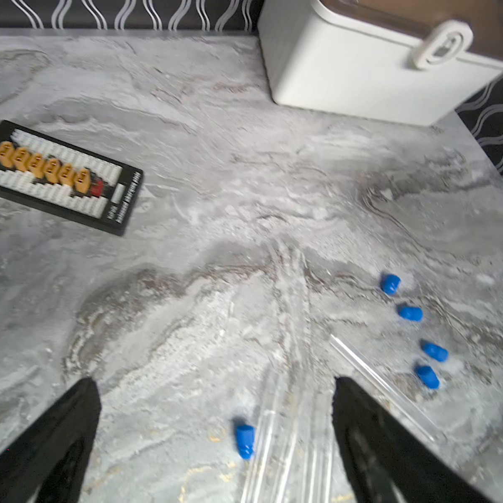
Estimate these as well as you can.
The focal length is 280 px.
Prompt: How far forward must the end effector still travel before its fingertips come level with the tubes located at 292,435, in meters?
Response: around 0.093 m

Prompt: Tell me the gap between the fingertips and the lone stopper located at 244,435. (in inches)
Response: around 7.2 in

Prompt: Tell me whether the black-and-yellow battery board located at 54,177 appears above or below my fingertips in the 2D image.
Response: above

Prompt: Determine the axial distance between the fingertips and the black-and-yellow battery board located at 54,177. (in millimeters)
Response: around 198 mm

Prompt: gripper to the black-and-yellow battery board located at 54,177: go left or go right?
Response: left

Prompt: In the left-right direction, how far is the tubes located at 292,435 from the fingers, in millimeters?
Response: 68 mm right

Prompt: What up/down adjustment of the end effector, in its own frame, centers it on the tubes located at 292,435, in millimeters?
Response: 183 mm down

